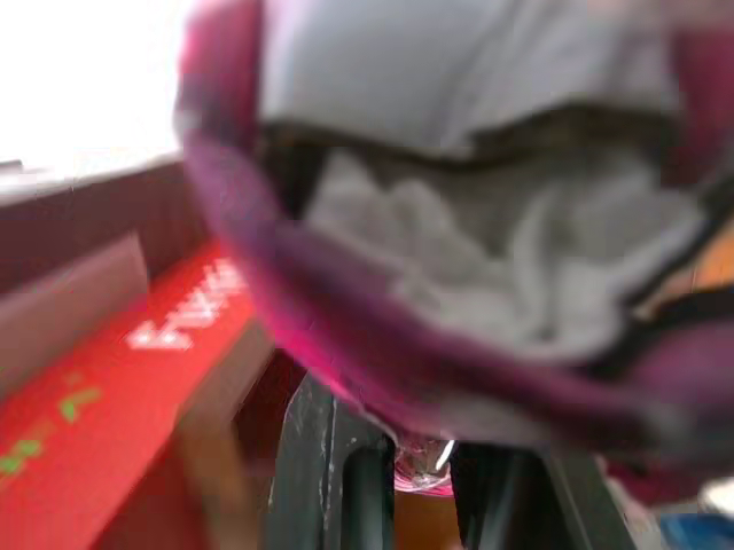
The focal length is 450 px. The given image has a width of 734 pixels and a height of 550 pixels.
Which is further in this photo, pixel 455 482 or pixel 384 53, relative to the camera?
pixel 455 482

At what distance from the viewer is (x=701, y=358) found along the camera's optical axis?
54 mm

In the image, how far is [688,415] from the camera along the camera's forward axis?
0.055m

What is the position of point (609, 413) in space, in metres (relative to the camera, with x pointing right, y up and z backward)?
(0.030, -0.017, -0.055)

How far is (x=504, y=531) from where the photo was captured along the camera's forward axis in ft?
0.215

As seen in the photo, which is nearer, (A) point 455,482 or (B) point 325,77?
(B) point 325,77

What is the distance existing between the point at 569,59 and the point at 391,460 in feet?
0.182

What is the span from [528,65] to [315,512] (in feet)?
0.188

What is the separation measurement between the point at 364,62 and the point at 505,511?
63 millimetres

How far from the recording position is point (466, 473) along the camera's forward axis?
70 mm

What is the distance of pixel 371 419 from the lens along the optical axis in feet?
0.212

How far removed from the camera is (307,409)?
0.216 feet

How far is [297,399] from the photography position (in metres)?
0.068

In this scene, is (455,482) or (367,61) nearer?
(367,61)

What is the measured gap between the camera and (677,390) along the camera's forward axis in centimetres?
5.5

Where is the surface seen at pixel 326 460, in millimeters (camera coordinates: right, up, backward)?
(-6, -25, -60)

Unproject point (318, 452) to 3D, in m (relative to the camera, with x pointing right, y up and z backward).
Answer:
(-0.007, -0.024, -0.061)

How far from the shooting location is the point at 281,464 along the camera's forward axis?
61 mm

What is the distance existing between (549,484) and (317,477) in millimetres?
31

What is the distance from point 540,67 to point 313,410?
5.2 cm
